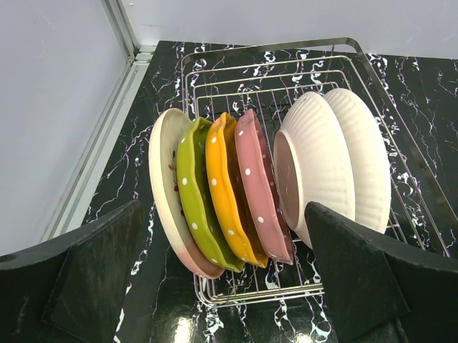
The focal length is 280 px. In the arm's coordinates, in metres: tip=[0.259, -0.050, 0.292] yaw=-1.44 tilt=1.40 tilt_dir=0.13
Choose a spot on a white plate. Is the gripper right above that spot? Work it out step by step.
White plate: pixel (356, 121)
Spot straight below the gripper: (235, 288)
Offset right in the picture ≈ 0.121 m
Offset up in the picture ≈ 0.121 m
Picture right, in the arm's axes = (cos(yaw), sin(yaw)) = (cos(-1.44), sin(-1.44)) = (0.130, -0.991)
Picture up, in the arm's axes = (-sin(yaw), cos(yaw)) = (0.991, 0.130)
Move = offset right * picture right + offset up * picture up = 0.121 * (0.130, -0.991) + 0.121 * (0.991, 0.130) = (0.136, -0.104) m
New position = tip + move = (0.259, -0.050) + (0.136, -0.104) = (0.395, -0.154) m
Length of the move = sqrt(0.136^2 + (-0.104)^2) = 0.171 m
Lined up (within 0.02 m)? 0.171 >= 0.02, so no
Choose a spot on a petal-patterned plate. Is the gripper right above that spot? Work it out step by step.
Petal-patterned plate: pixel (223, 171)
Spot straight below the gripper: (235, 288)
Offset right in the picture ≈ -0.007 m
Offset up in the picture ≈ 0.078 m
Picture right, in the arm's axes = (cos(yaw), sin(yaw)) = (cos(-1.44), sin(-1.44)) = (0.130, -0.991)
Picture up, in the arm's axes = (-sin(yaw), cos(yaw)) = (0.991, 0.130)
Move = offset right * picture right + offset up * picture up = -0.007 * (0.130, -0.991) + 0.078 * (0.991, 0.130) = (0.076, 0.017) m
New position = tip + move = (0.259, -0.050) + (0.076, 0.017) = (0.335, -0.033) m
Length of the move = sqrt(0.076^2 + 0.017^2) = 0.078 m
Lined up (within 0.02 m)? 0.078 >= 0.02, so no
